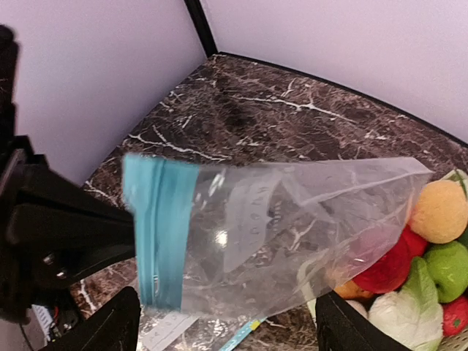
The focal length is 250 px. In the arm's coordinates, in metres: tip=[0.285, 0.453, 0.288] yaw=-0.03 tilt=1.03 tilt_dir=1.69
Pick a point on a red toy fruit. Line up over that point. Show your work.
Red toy fruit: at (417, 243)
Spot straight below the gripper: (276, 311)
Error right in the picture: about 0.192 m
Error up in the picture: about 0.052 m
Picture right, in the arm's axes = (cos(yaw), sin(yaw)) = (cos(-0.03), sin(-0.03)) = (1.000, -0.030)
Picture up, in the arm's axes = (-sin(yaw), cos(yaw)) = (0.030, 1.000)
Move = error right * picture right + error up * picture up = 0.192 * (1.000, -0.030) + 0.052 * (0.030, 1.000) = (0.194, 0.046) m
Goal = tip + move = (0.285, 0.453) + (0.194, 0.046) = (0.479, 0.499) m
Length of the move = sqrt(0.194^2 + 0.046^2) = 0.199 m
Lined up already (within 0.02 m)? 0.199 >= 0.02, so no
